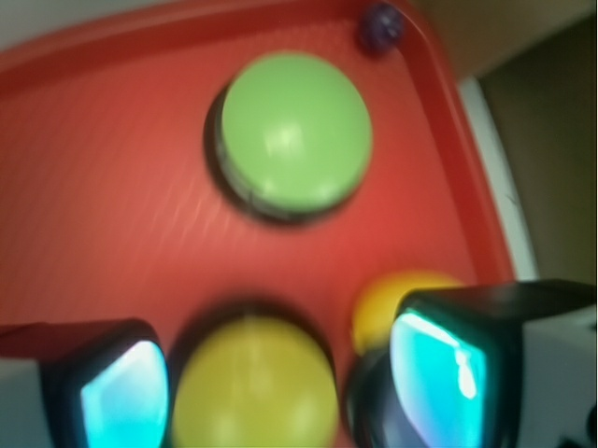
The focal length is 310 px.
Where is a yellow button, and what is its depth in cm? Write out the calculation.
Position in the image: (253, 388)
Edge pixels: (179, 382), (333, 380)
Apparent span = √((333 − 179)² + (382 − 380)²) = 154 px
True span ≈ 6.5 cm
Depth = focal length × true span / apparent span = 310 × 6.5 / 154 = 13.1 cm
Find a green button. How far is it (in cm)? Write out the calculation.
Position in the image: (294, 132)
Edge pixels: (217, 136), (372, 136)
Apparent span = 372 − 217 = 155 px
True span ≈ 7.4 cm
Depth = focal length × true span / apparent span = 310 × 7.4 / 155 = 14.8 cm
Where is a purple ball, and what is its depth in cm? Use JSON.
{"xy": [381, 26], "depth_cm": 16.3}
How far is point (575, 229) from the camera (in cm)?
18.1
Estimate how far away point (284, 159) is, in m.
0.137
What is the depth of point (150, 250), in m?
0.151
